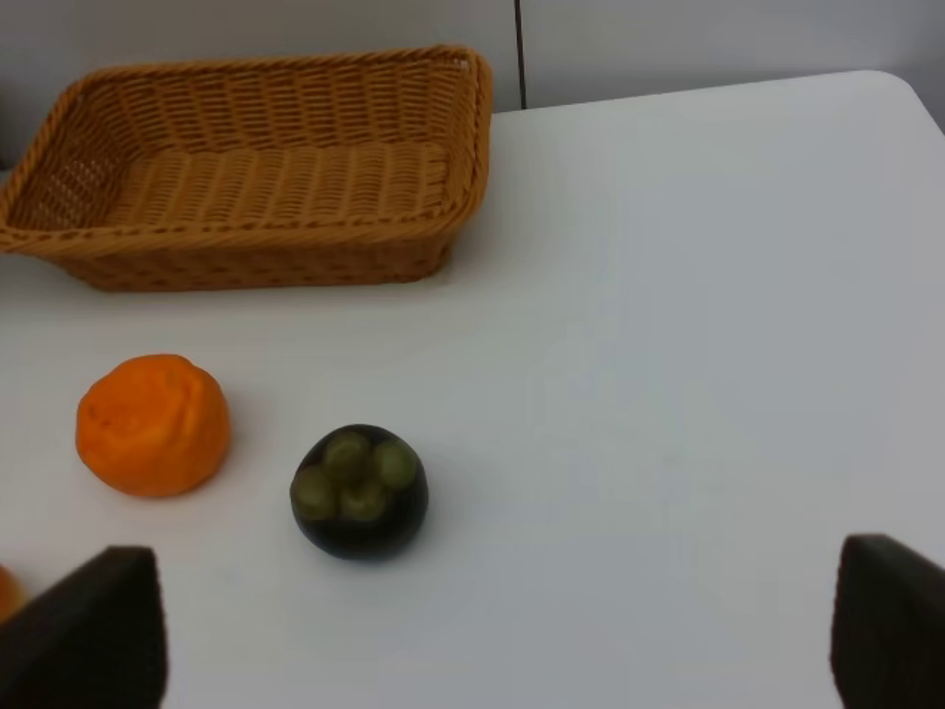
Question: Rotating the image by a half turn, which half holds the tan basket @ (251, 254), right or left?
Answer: right

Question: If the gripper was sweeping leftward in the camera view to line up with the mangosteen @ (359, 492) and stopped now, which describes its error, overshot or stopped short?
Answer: stopped short

